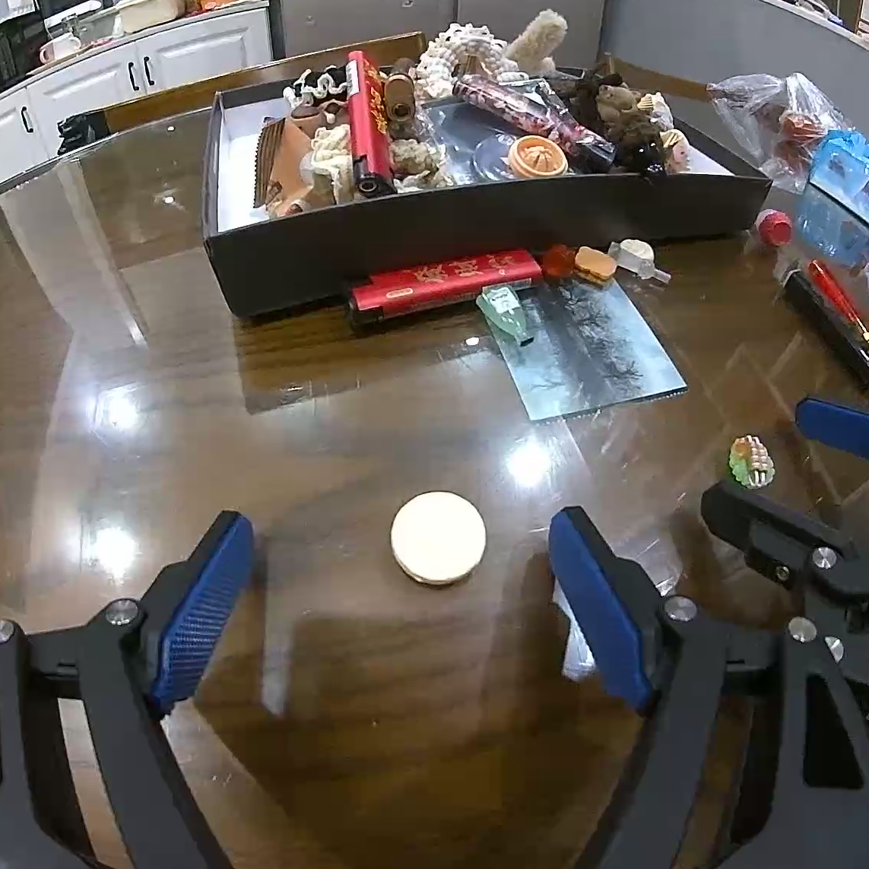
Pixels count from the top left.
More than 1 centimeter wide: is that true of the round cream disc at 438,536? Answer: Yes
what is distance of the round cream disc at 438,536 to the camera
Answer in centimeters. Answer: The distance between the lens and the round cream disc at 438,536 is 11.5 centimeters.
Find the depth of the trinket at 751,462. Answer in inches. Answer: The estimated depth of the trinket at 751,462 from the camera is 5.0 inches.
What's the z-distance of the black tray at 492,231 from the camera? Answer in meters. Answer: From the viewpoint of this photo, the black tray at 492,231 is 0.176 meters away.
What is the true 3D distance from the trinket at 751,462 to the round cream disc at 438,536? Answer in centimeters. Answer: Going straight from the trinket at 751,462 to the round cream disc at 438,536 covers 11.2 centimeters.
